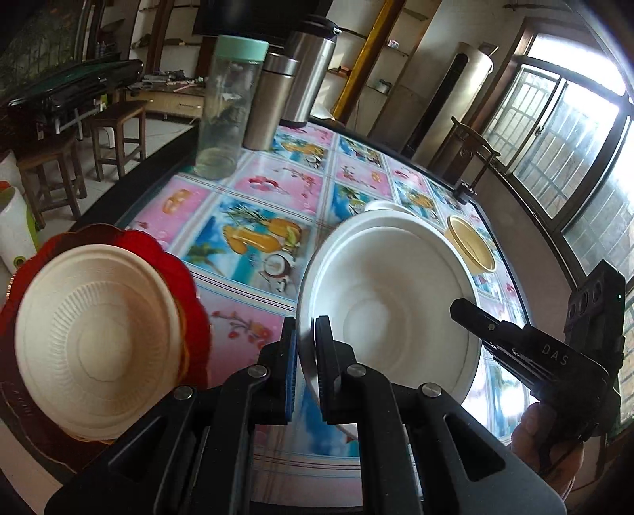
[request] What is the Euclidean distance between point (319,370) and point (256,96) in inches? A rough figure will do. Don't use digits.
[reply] Sixteen inches.
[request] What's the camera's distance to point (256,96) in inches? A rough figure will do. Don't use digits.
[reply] Thirteen inches.
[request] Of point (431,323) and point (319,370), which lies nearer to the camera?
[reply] Point (319,370).
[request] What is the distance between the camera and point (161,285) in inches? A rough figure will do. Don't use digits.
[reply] Five inches.
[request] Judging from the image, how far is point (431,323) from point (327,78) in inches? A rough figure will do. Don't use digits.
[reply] Ninety-eight inches.
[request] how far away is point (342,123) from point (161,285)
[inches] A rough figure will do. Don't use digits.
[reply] Ninety-seven inches.
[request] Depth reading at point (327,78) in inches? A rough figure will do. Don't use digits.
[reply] Seventy-four inches.
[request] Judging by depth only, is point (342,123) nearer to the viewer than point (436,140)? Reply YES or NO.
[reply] NO.
